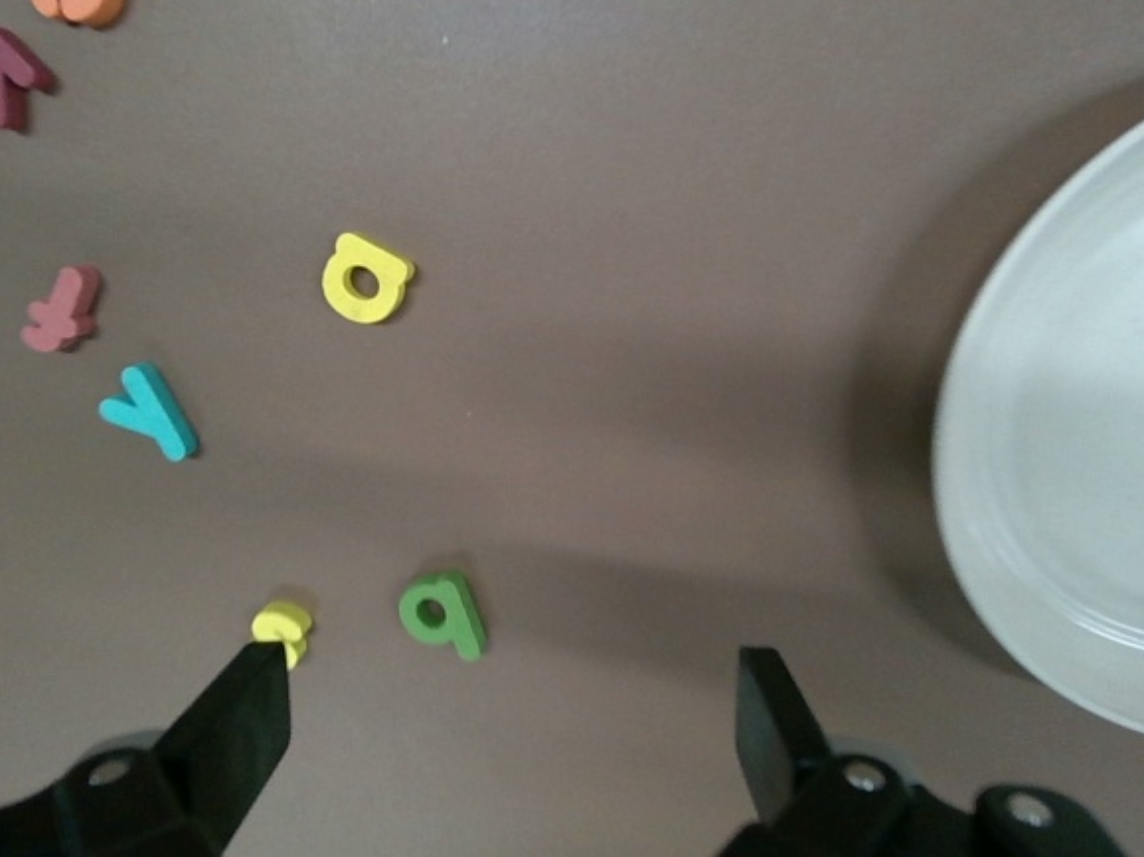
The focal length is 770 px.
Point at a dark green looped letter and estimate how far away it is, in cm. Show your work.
Location: (443, 611)
Edge pixels: (408, 632), (477, 609)
Apparent span = √((477 - 408)² + (632 - 609)²) = 73 px
True span ≈ 2.6 cm
Depth = focal length × true span / apparent span = 770 × 2.6 / 73 = 27.4 cm
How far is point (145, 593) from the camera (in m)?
0.29
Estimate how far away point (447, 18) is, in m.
0.22
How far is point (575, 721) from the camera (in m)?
0.28
